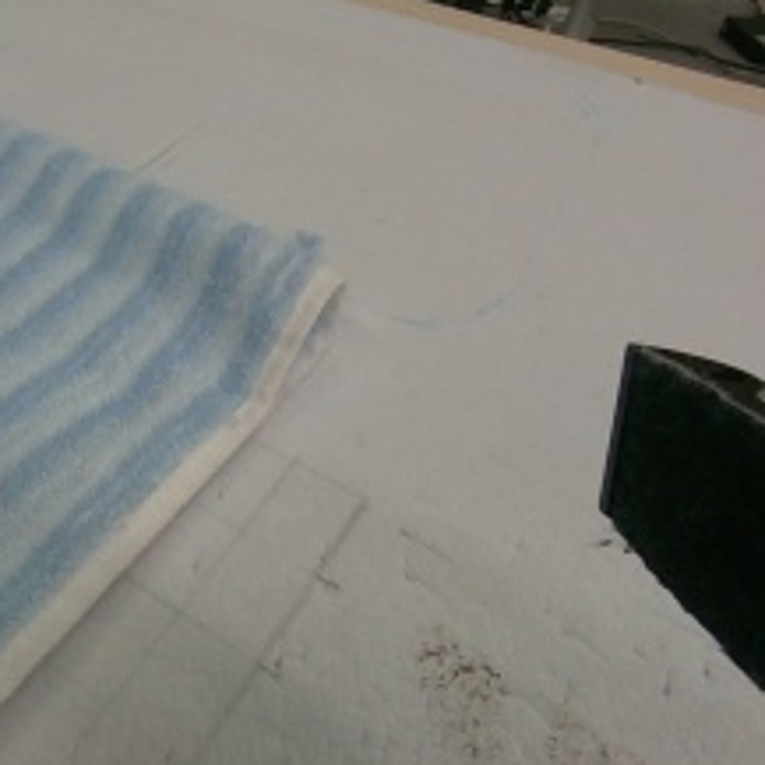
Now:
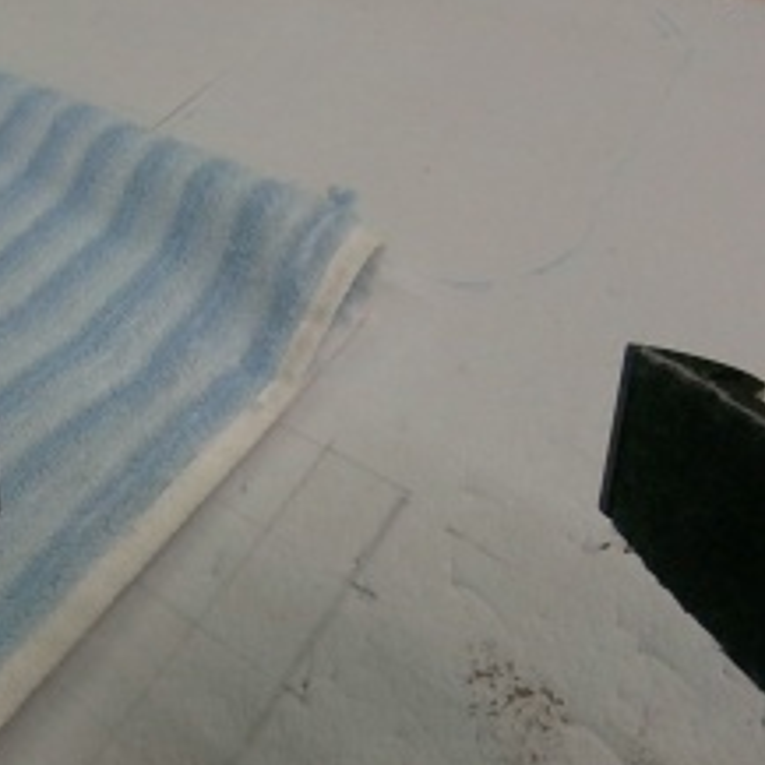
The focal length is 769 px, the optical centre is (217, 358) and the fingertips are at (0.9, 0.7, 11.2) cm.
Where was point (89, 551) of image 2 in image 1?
[85, 545]
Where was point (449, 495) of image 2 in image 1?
[402, 502]
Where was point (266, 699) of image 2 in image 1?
[243, 676]
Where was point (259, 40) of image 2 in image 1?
[231, 99]
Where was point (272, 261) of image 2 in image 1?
[247, 294]
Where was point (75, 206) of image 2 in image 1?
[65, 241]
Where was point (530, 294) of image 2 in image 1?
[472, 331]
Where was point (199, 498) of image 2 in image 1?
[183, 500]
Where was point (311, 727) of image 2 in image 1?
[284, 700]
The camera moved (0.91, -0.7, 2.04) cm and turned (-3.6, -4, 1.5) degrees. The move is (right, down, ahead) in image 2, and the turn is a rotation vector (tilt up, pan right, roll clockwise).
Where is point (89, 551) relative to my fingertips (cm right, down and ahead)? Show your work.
Match in image 1: (85, 545)
Lens distortion: small
With the camera's turn undone = (85, 545) rotated by (3.6, 4, -1.5) degrees = (145, 496)
Disparity in x = 145 - 89 = 56 px
Pixels from centre = 145 - 217 = -72 px
Depth = (focal length * move right - pixels from centre * move ahead) / disparity = (769 * 0.91 - (-72) * 2.04) / 56 = (699.79 - (-146.88)) / 56 = 846.67 / 56 = 15.1 cm
Right of the camera = (x - centre x) * depth / focal length = (89 - 217) * 15.1 / 769 = -2.5 cm
Down from the camera = (y - centre y) * depth / focal length = (551 - 358) * 15.1 / 769 = 3.8 cm
From the fingertips = (right, down, depth) - fingertips = (-2.5, 3.8, 15.1) - (0.9, 0.7, 11.2) = (-3.4, 3.1, 3.9) cm
If I closed now, would that point be between the fingertips? no
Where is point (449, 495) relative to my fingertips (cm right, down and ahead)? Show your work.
Match in image 1: (402, 502)
Lens distortion: small
With the camera's turn undone = (402, 502) rotated by (3.6, 4, -1.5) degrees = (461, 449)
Disparity in y = 449 - 495 = -46 px
Pixels from centre = 449 - 358 = 91 px
Depth = (focal length * move down - pixels from centre * move ahead) / disparity = (769 * (-0.7) - 91 * 2.04) / (-46) = (-538.3 - 185.64) / (-46) = -723.94 / (-46) = 15.7 cm
Right of the camera = (x - centre x) * depth / focal length = (449 - 217) * 15.7 / 769 = 4.7 cm
Down from the camera = (y - centre y) * depth / focal length = (495 - 358) * 15.7 / 769 = 2.8 cm
From the fingertips = (right, down, depth) - fingertips = (4.7, 2.8, 15.7) - (0.9, 0.7, 11.2) = (3.8, 2.1, 4.5) cm
If I closed now, would that point be between the fingertips? no
